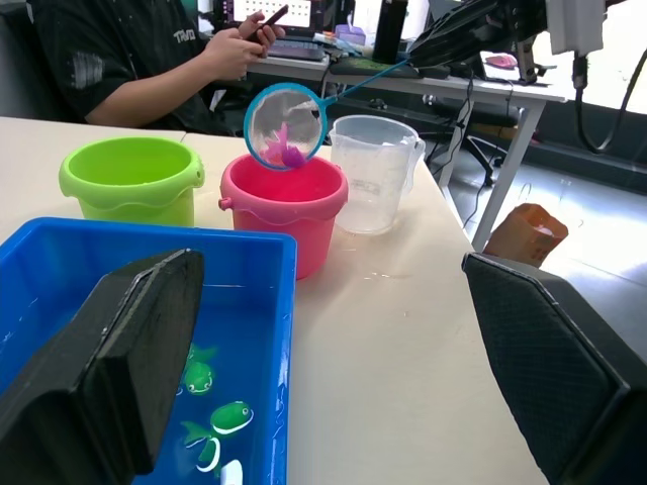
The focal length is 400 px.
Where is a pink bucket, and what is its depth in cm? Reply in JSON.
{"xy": [293, 212], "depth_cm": 32.5}
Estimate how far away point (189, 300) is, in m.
0.088
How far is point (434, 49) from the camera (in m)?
0.335
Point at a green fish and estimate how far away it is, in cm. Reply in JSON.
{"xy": [229, 418], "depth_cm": 23.3}
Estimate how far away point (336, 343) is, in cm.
32.3
